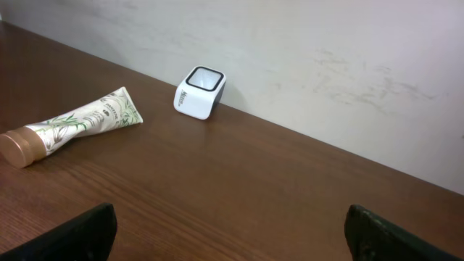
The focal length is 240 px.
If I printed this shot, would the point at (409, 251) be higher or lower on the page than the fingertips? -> lower
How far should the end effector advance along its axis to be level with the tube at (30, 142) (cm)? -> 18.7 cm
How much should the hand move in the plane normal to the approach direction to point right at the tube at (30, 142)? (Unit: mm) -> 253 mm to the left, 65 mm down
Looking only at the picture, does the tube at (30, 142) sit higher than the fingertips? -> yes
